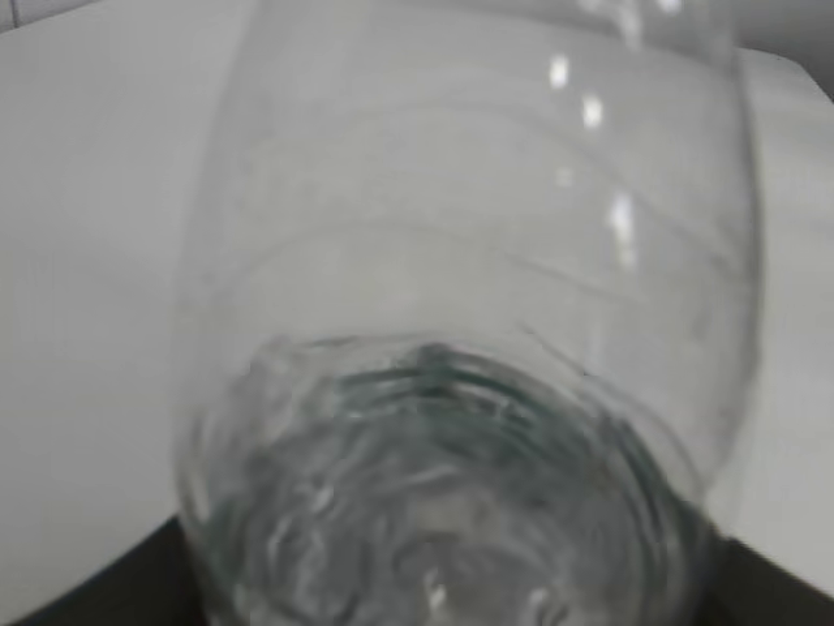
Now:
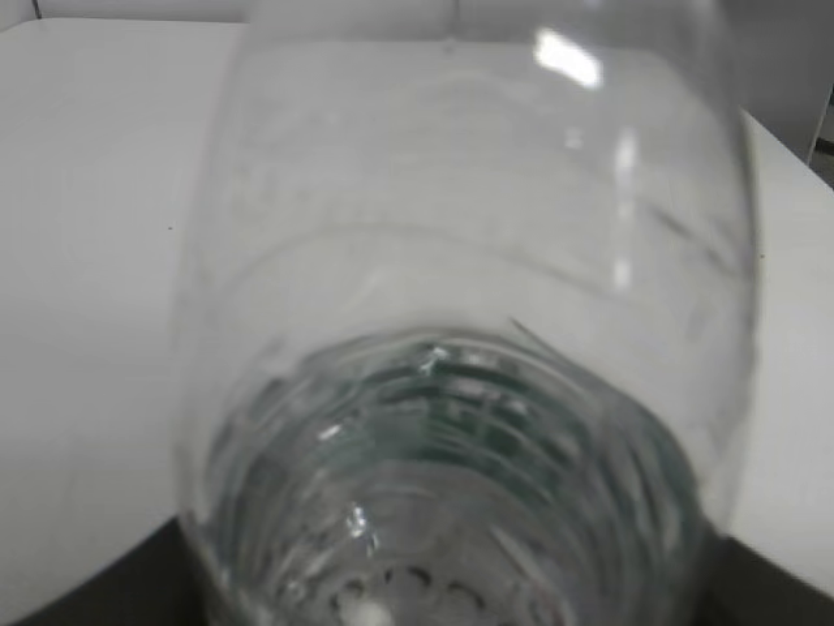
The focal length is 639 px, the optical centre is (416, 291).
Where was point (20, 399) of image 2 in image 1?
[321, 176]
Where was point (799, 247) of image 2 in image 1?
out of view
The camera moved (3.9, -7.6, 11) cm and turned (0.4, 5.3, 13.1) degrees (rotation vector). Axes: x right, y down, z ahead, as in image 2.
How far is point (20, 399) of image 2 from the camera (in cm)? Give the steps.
Same point in image 1: (321, 176)
Lens distortion: small
Without the rotation = (321, 176) rotated by (-0.4, -5.3, -13.1) degrees = (236, 210)
Parallax in x = 236 - 20 = 216 px
Pixels from centre = 236 - 416 = -180 px
Depth = (focal length · move right - pixels from centre · move ahead) / parallax = (639 · 3.9 - (-180) · 11) / 216 = (2492.1 - (-1980)) / 216 = 4472.1 / 216 = 20.7 cm
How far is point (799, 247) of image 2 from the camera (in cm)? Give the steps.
Same point in image 1: out of view, so can't triangulate
Estimated depth ≈ 30.6 cm
